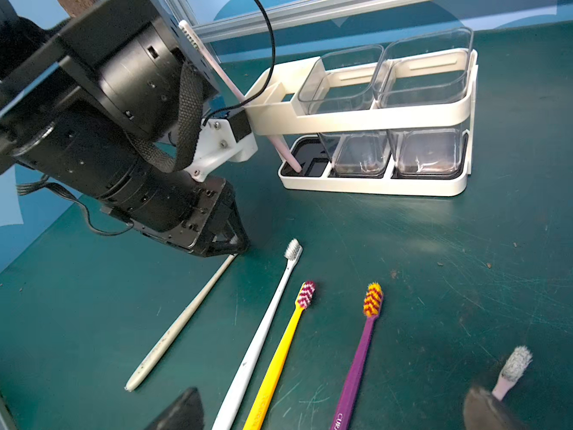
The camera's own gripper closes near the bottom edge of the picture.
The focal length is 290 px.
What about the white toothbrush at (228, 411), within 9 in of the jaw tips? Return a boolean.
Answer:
True
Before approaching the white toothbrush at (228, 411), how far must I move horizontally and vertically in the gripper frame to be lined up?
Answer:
Left by 3.3 in, down by 5.4 in
